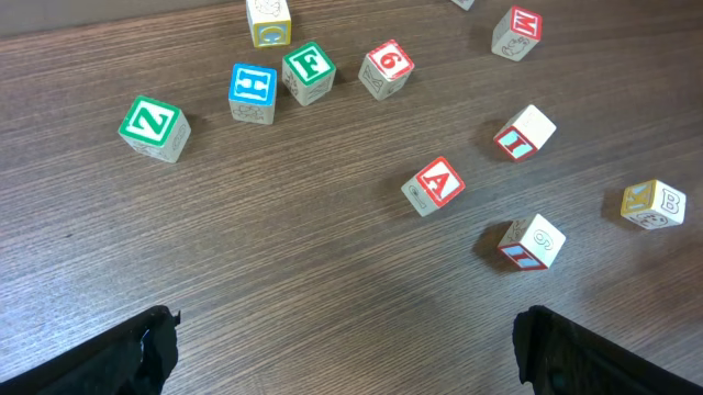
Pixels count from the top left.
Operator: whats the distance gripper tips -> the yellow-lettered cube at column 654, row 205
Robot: 0.320 metres
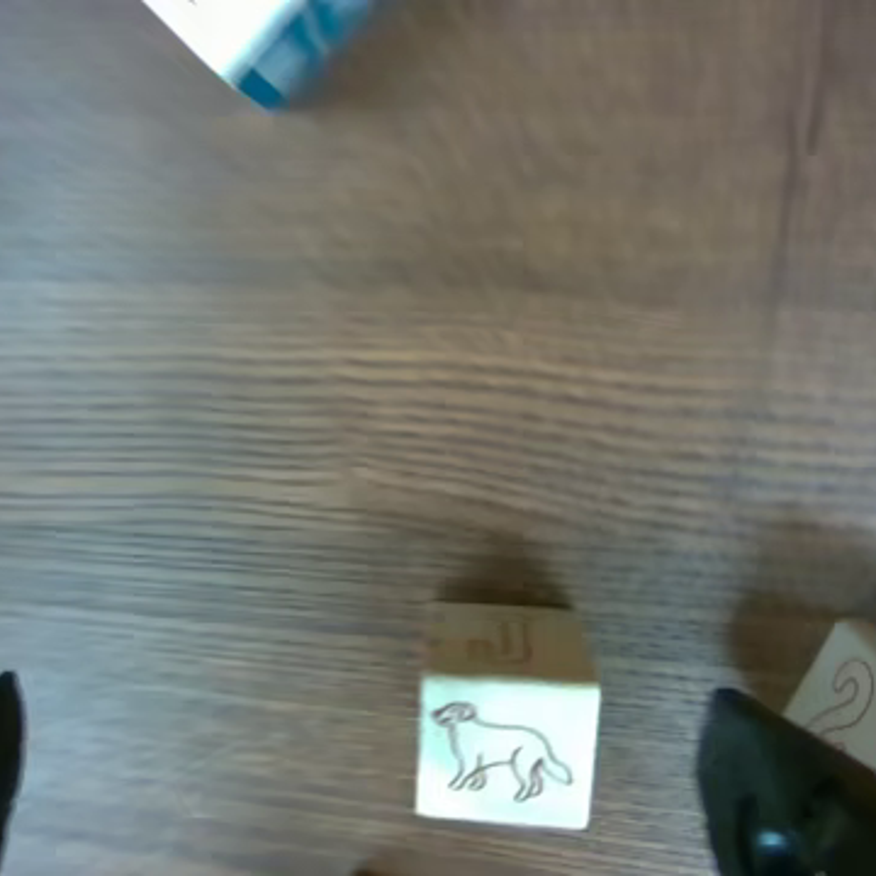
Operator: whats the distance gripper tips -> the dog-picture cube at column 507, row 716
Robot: 0.048 metres
